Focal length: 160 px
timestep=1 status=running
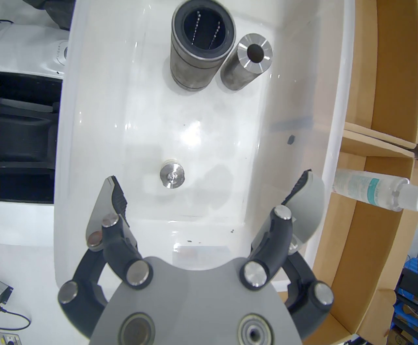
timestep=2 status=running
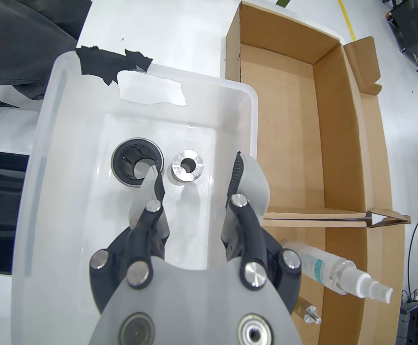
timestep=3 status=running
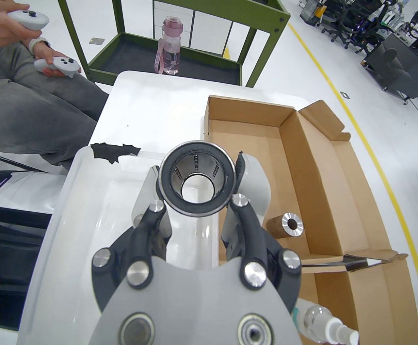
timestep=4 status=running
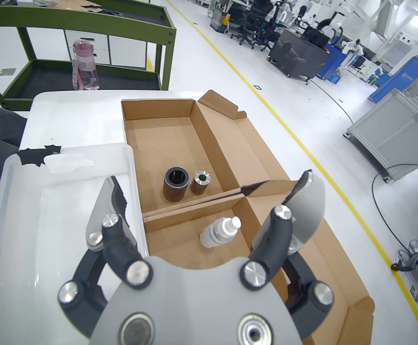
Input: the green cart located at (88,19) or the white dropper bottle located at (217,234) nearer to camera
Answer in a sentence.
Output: The nearer to the camera, of the green cart located at (88,19) and the white dropper bottle located at (217,234), is the white dropper bottle.
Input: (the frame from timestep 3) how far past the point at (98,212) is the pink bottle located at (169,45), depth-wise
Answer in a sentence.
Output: Taking the point at (98,212) as the reference, the pink bottle located at (169,45) is farther away by 39.0 centimetres.
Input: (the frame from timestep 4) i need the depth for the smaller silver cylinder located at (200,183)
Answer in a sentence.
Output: Relative to the camera, the smaller silver cylinder located at (200,183) sits at a depth of 34.9 centimetres.
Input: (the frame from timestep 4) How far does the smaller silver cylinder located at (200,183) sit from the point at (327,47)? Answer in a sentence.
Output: The segment joining the point at (327,47) and the smaller silver cylinder located at (200,183) has a length of 482.7 centimetres.
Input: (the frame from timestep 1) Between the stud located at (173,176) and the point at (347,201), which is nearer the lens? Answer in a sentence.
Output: Between the point at (347,201) and the stud located at (173,176), the one closer to the camera is the stud located at (173,176).
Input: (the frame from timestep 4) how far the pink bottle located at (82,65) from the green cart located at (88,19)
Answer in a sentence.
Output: The distance from the pink bottle located at (82,65) to the green cart located at (88,19) is 32.8 centimetres.
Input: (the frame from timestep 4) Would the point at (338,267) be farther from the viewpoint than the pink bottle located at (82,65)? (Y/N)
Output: N.
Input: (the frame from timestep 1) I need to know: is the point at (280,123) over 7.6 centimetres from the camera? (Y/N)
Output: Y.
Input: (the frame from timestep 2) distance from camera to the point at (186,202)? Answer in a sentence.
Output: Measured from the camera, the point at (186,202) is 23.2 centimetres away.
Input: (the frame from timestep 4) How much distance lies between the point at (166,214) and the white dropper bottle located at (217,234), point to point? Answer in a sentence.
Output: The 3D distance between the point at (166,214) and the white dropper bottle located at (217,234) comes to 9.5 centimetres.
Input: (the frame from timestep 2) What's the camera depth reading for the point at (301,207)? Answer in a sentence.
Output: The z-distance from the camera to the point at (301,207) is 26.8 centimetres.
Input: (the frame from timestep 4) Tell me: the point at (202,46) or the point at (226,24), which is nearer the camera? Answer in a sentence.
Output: For the point at (202,46) versus the point at (226,24), closer to the camera is the point at (202,46).
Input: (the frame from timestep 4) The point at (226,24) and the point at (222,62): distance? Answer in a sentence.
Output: The distance of the point at (226,24) from the point at (222,62) is about 185.6 centimetres.
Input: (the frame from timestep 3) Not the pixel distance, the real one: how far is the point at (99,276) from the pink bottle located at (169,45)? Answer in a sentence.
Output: The segment joining the point at (99,276) and the pink bottle located at (169,45) has a length of 82.9 centimetres.
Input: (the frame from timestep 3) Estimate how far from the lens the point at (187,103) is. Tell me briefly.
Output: The point at (187,103) is at a depth of 41.4 centimetres.
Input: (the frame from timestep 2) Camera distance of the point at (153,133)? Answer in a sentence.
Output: Along the camera's viewing axis, the point at (153,133) is 23.6 centimetres out.
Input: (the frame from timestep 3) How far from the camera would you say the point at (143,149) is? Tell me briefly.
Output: The scene depth at the point at (143,149) is 33.6 centimetres.
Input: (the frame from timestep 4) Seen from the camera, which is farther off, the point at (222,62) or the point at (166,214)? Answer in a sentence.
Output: Of the point at (222,62) and the point at (166,214), the one farther from the camera is the point at (222,62).
